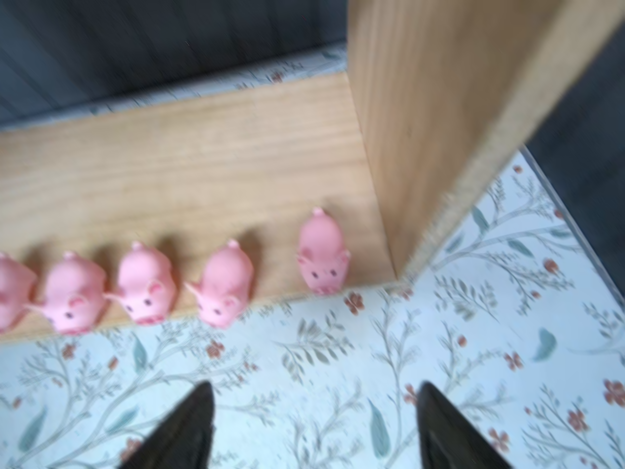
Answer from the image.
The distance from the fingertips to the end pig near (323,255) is eight centimetres.
